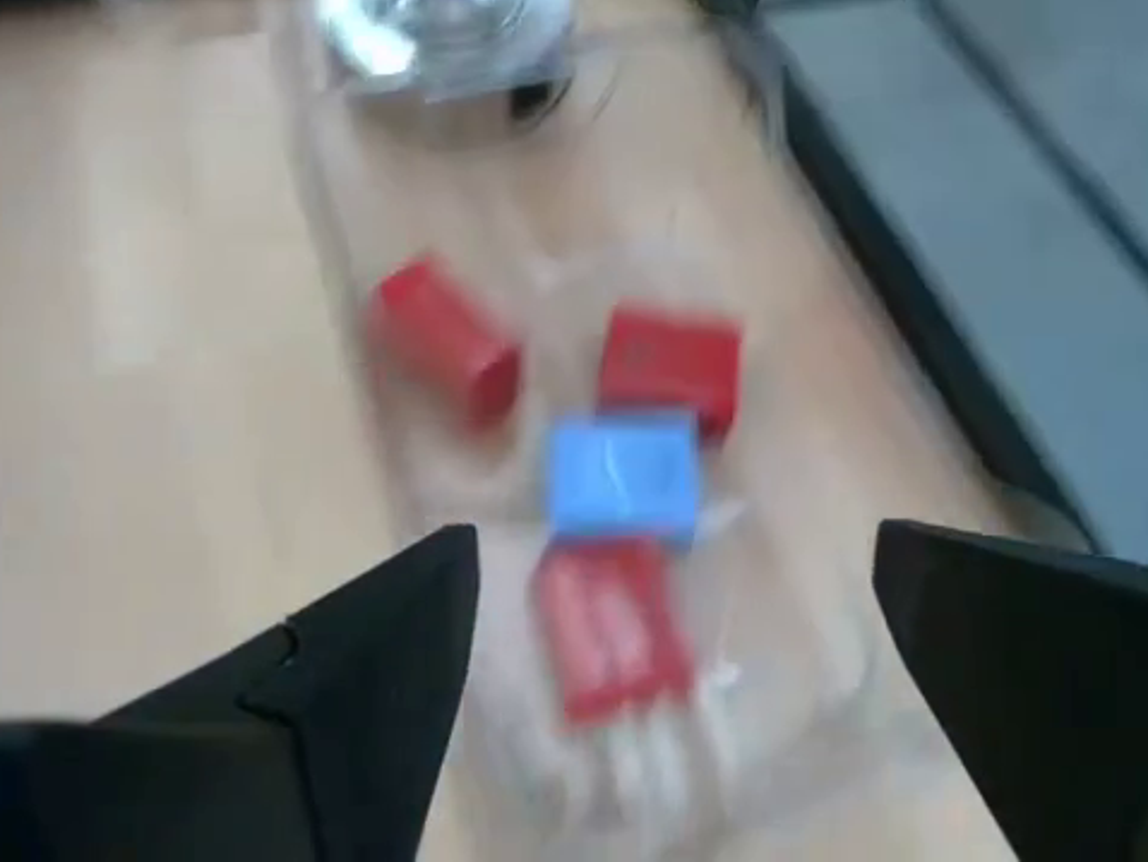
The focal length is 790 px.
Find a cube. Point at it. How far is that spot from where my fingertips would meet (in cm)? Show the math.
Where the fingertips would meet: at (689, 561), depth: about 10.9 cm
Cube: at (623, 474), depth: about 28.7 cm
Forward = object depth - fingertip depth = 28.7 - 10.9 = 17.8 cm
Right of the fingertips: about -0.7 cm
Down from the fingertips: about -0.2 cm
Total distance = sqrt(forward^2 + right^2 + down^2) = sqrt(17.8^2 + (-0.7)^2 + (-0.2)^2) = 17.8 cm
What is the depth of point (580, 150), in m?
0.40
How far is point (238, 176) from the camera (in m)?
0.36
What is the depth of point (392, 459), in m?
0.31
